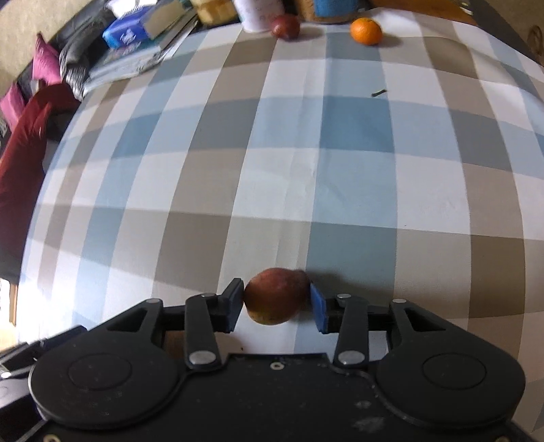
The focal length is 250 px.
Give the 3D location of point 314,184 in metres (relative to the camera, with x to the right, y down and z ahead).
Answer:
(0.029, -0.031, 0.198)

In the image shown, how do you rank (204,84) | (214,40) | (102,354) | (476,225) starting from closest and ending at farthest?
1. (102,354)
2. (476,225)
3. (204,84)
4. (214,40)

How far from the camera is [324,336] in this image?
161 millimetres

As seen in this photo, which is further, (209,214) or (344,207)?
(209,214)

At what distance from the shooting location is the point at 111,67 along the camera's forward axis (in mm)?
367

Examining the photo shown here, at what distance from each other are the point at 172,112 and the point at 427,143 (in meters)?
0.277

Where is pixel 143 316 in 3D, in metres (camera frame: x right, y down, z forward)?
(-0.048, 0.033, 0.077)

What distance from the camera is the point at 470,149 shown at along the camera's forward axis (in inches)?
6.93

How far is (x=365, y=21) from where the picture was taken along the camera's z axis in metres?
0.214

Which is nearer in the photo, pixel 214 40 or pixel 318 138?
pixel 318 138

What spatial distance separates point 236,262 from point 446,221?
16.8 cm

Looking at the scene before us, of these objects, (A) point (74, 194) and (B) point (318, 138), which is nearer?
(B) point (318, 138)

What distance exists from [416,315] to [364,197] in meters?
0.122

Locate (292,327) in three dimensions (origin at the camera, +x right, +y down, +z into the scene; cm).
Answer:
(1.1, 7.4, 16.8)

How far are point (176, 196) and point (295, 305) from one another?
155mm

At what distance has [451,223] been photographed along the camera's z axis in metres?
0.164

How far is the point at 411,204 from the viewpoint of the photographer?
0.577 feet

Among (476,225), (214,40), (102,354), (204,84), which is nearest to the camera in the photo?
(102,354)

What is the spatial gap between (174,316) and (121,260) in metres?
0.178

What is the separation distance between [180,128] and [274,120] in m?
0.109

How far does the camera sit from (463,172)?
17.2 centimetres

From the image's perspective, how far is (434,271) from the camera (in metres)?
0.157

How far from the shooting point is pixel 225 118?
0.793ft
